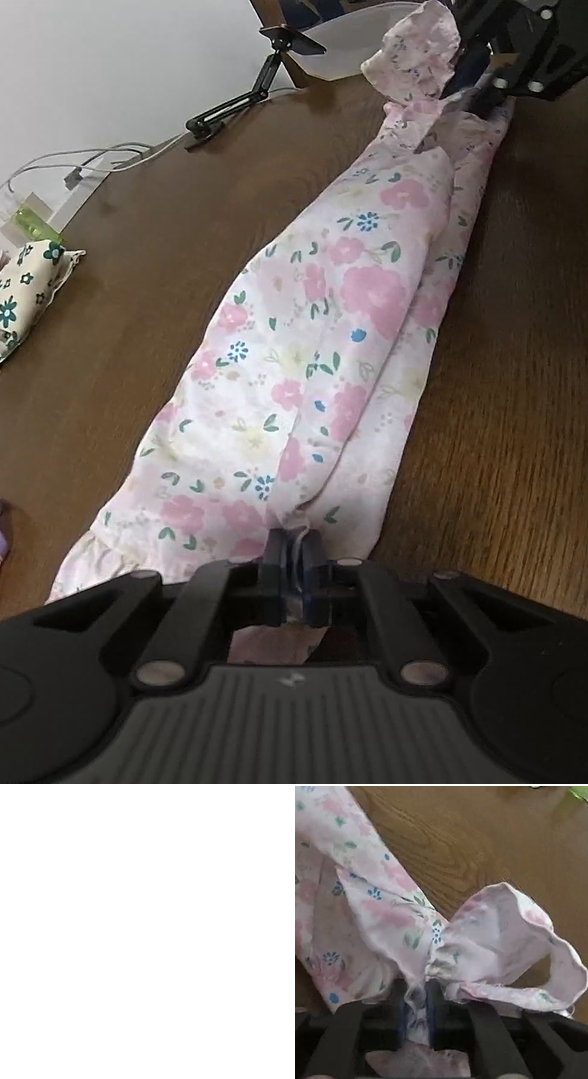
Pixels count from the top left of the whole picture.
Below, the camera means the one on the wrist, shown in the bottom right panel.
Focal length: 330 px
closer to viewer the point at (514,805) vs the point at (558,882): the point at (558,882)
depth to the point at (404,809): 0.27 meters
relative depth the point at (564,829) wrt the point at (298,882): 0.27 meters
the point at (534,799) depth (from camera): 0.43 meters
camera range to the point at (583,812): 0.52 meters
